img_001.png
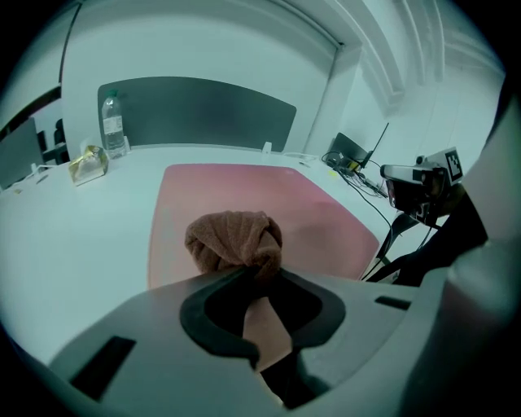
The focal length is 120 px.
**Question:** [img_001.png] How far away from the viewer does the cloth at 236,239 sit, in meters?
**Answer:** 0.105

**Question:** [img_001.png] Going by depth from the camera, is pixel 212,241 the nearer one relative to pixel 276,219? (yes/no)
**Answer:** Yes

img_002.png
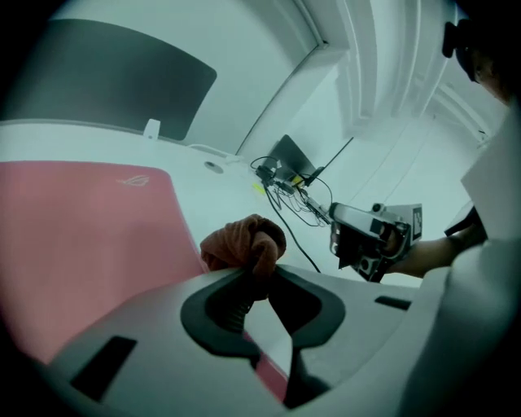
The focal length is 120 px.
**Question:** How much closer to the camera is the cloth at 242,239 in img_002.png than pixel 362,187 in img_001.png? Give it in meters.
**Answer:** 0.564

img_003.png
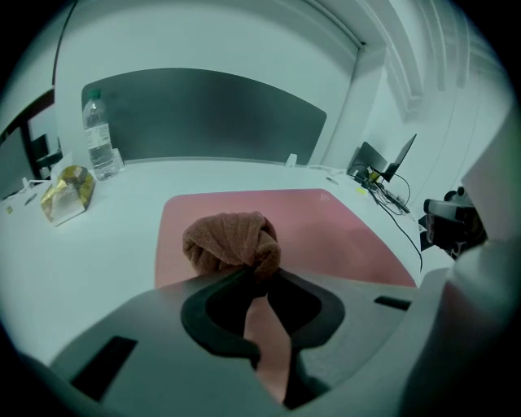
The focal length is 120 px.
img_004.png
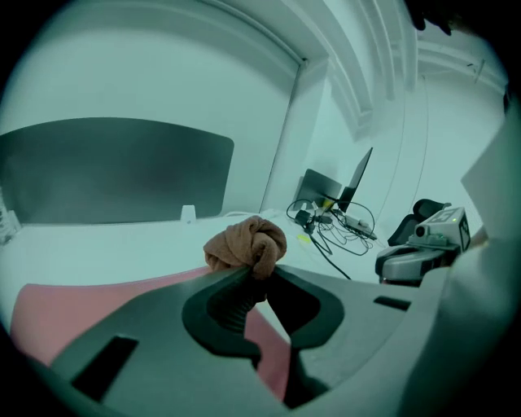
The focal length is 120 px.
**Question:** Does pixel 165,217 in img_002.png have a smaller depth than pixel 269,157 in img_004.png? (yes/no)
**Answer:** Yes

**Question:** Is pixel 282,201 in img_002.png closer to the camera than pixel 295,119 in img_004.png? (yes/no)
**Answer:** Yes

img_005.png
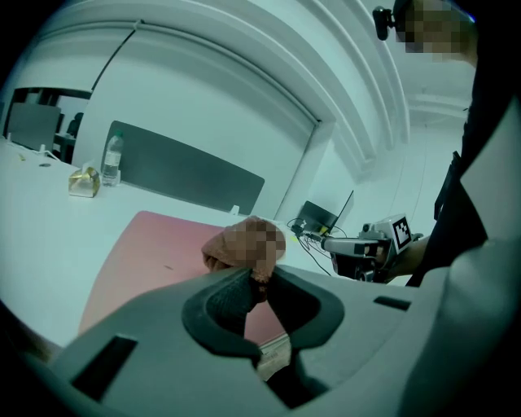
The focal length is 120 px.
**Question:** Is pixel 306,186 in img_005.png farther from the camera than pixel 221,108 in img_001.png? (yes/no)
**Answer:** Yes

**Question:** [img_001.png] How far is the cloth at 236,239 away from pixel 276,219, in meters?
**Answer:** 0.120

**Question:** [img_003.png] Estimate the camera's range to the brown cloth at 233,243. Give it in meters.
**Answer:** 0.097

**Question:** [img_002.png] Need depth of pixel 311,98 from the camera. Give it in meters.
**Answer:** 0.536

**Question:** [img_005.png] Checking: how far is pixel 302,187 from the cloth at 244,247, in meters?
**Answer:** 1.041

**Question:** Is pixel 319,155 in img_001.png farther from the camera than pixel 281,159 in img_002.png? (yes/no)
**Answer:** Yes

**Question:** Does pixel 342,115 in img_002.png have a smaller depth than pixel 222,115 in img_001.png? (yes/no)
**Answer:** No

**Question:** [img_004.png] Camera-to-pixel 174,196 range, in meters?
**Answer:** 0.275

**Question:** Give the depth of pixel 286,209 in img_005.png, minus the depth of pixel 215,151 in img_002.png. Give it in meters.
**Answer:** 0.698

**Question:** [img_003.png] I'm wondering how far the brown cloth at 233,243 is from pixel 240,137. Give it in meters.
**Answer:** 0.347

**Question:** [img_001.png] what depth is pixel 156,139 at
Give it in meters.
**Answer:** 0.331

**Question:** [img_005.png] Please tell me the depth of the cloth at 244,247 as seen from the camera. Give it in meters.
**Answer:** 0.096

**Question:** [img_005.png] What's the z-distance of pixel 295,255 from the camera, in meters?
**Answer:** 0.524

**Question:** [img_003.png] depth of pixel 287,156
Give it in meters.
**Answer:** 0.451

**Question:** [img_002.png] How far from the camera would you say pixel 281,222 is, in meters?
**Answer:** 0.359

